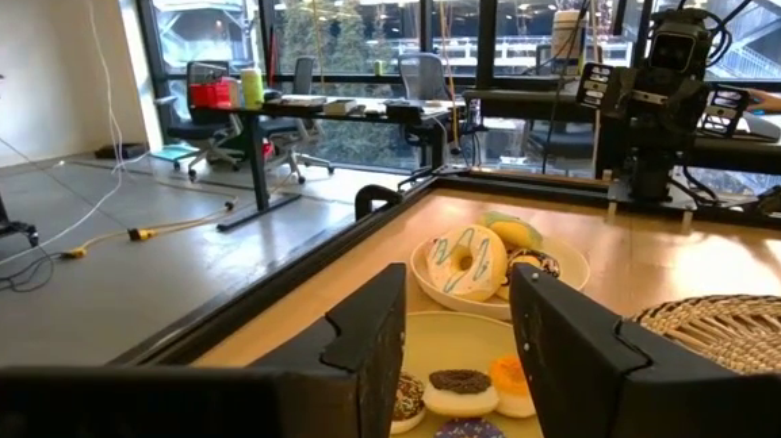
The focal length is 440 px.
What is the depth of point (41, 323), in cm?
210.6
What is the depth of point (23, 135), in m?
4.098
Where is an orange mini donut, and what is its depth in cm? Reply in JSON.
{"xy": [516, 406], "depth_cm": 29.2}
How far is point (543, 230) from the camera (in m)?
0.638
